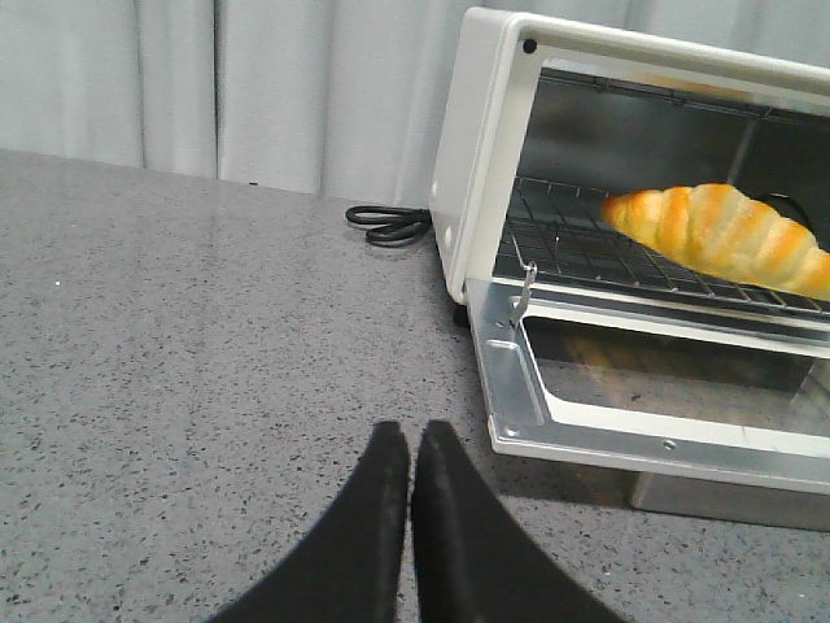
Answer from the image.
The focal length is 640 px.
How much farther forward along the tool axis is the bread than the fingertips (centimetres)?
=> 27.2
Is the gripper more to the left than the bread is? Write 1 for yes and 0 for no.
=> 1
